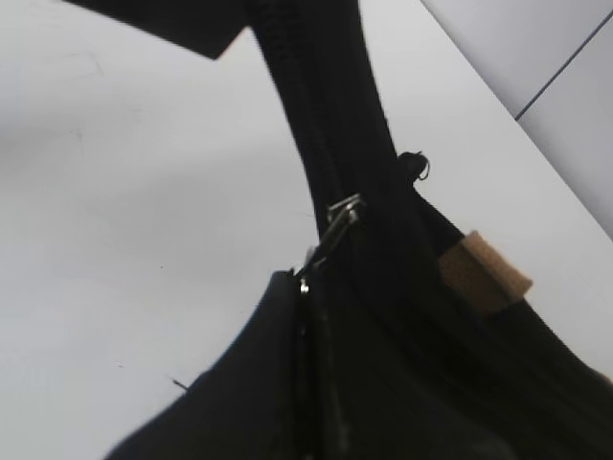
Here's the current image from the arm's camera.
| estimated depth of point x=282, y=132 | 39.0 cm |
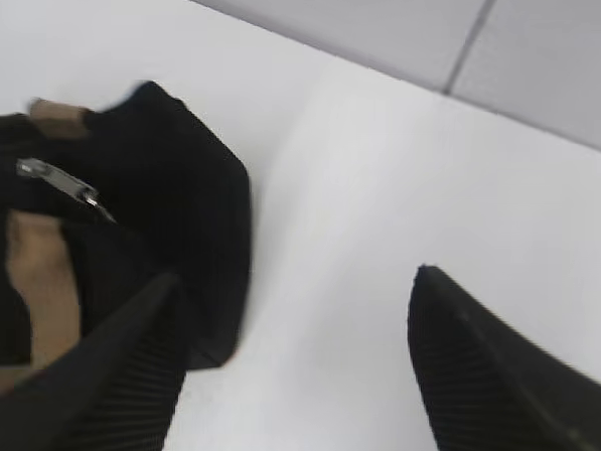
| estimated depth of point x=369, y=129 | 41.9 cm |
